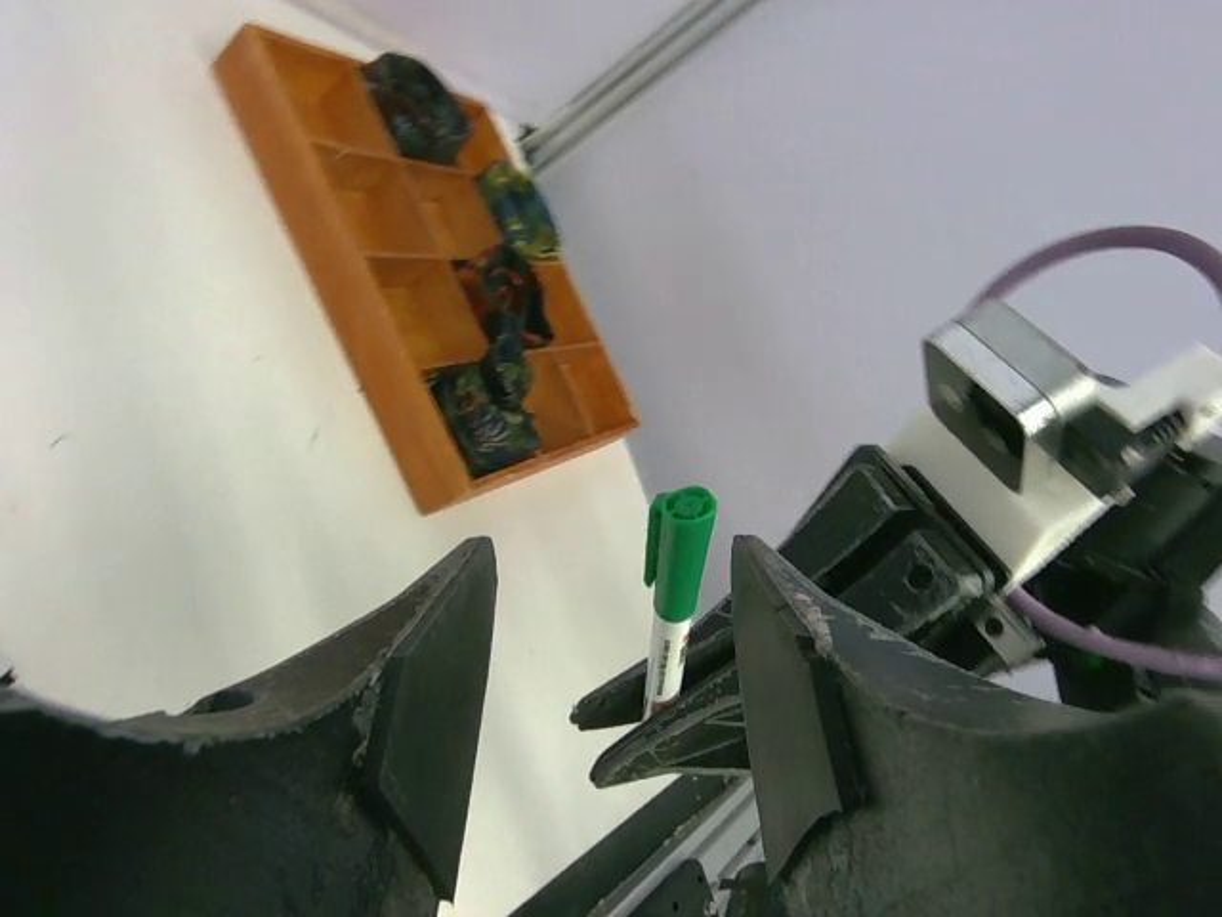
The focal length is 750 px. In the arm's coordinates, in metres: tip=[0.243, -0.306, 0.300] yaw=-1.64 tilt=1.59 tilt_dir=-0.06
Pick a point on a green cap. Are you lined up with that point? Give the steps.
Green cap: at (680, 514)
Spot straight below the gripper: (28, 818)
Offset right in the image: about 0.014 m
Offset up in the image: about 0.013 m
Image right, in the arm's axes = (cos(yaw), sin(yaw)) = (cos(-1.64), sin(-1.64)) = (-0.069, -0.998)
Image up, in the arm's axes = (-sin(yaw), cos(yaw)) = (0.998, -0.069)
Move = offset right * image right + offset up * image up = 0.014 * (-0.069, -0.998) + 0.013 * (0.998, -0.069) = (0.012, -0.015) m
New position = tip + move = (0.243, -0.306) + (0.012, -0.015) = (0.255, -0.321) m
Length of the move = sqrt(0.012^2 + (-0.015)^2) = 0.019 m
Lined up (within 0.02 m)? 0.019 < 0.02, so yes
